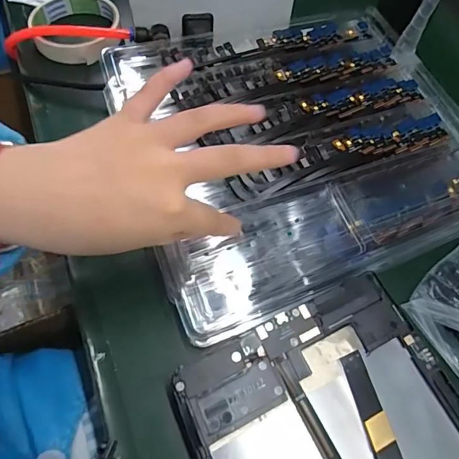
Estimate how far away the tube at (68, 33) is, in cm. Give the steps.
Edges: (4, 49), (130, 29)
Real size ≈ 12.2 cm
Size in pixels = √((130 − 4)² + (49 − 29)²) = 128 px
Focal length ≈ 420 px
Distance from the camera = focal length × real size ÷ size in pixels = 420 × 12.2 ÷ 128 = 40.0 cm
